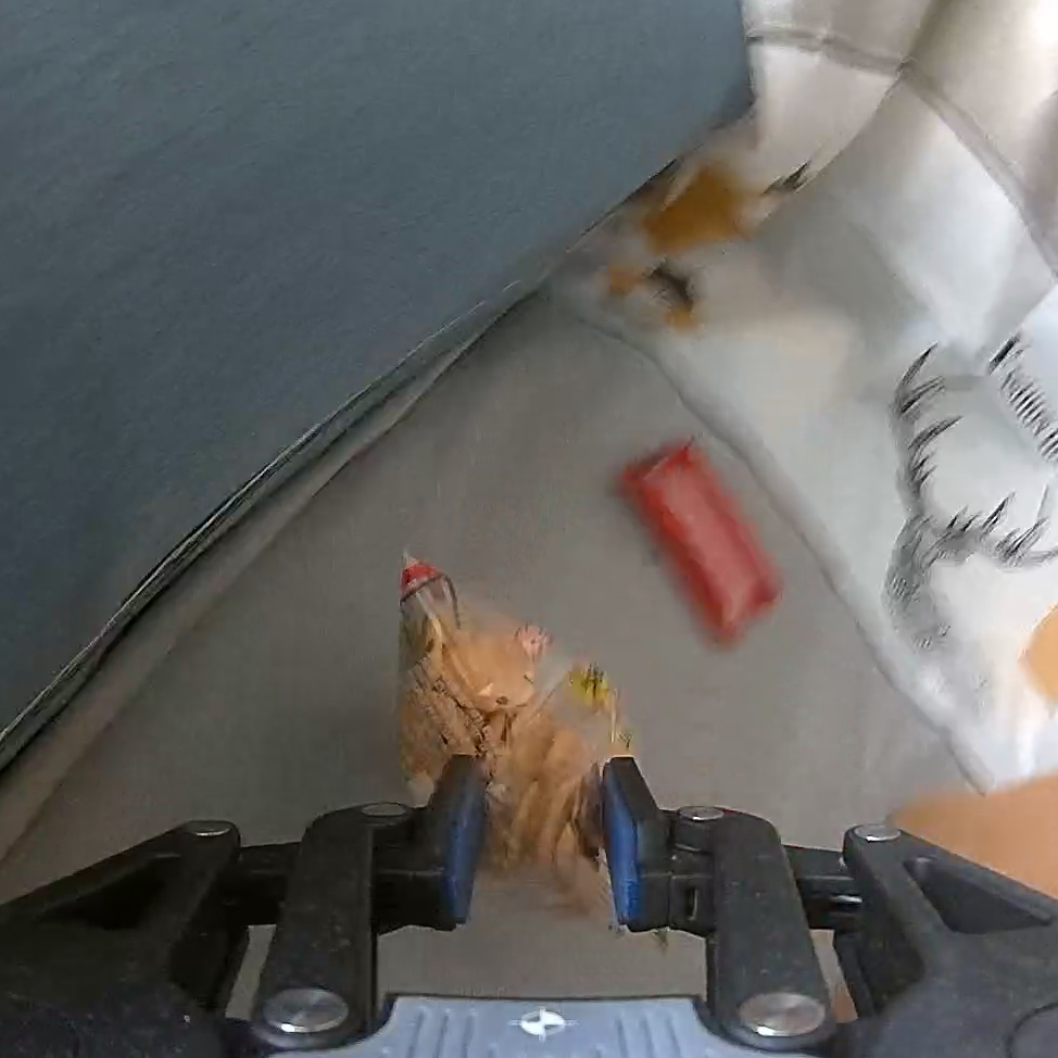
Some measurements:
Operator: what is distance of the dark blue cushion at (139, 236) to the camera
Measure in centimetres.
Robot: Estimated at 7.8 centimetres.
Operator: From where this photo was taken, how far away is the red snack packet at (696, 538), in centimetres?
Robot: Maybe 32.3 centimetres.
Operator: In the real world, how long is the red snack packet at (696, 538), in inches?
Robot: 3.2 inches, roughly.
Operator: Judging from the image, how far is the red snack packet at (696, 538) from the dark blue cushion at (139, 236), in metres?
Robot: I get 0.268 metres.
